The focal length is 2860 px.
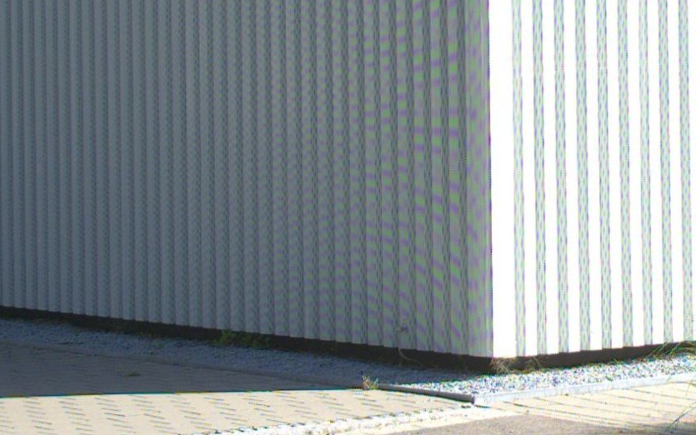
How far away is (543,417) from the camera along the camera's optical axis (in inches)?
552

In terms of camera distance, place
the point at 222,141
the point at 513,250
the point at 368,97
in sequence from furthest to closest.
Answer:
1. the point at 222,141
2. the point at 368,97
3. the point at 513,250

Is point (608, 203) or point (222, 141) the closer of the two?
point (608, 203)

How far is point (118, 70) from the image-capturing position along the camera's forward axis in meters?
17.9

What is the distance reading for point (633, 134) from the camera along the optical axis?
50.0 ft

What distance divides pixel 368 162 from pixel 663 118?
166cm

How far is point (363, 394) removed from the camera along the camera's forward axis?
14960 mm

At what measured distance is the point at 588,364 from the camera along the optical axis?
15.1 meters

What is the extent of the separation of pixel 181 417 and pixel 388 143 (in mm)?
2166

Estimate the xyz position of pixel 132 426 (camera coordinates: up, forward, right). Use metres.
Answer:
(-1.00, 13.81, -1.03)

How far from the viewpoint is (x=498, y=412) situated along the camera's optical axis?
46.0 feet

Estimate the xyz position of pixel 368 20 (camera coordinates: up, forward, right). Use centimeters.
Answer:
(107, 1570, 12)

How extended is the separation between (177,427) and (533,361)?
2.04m

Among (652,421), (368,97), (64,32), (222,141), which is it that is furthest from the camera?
(64,32)

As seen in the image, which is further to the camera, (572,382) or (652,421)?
(572,382)

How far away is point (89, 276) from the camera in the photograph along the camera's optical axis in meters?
18.3

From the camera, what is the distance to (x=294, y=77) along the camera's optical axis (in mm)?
16320

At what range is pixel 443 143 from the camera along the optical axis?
15201 mm

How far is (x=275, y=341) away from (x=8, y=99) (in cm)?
343

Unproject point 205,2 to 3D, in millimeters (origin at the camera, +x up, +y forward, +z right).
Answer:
(1269, 17072, -850)

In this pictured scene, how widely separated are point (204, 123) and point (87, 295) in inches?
71.9

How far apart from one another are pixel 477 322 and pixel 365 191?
120 cm

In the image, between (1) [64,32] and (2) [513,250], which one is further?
(1) [64,32]
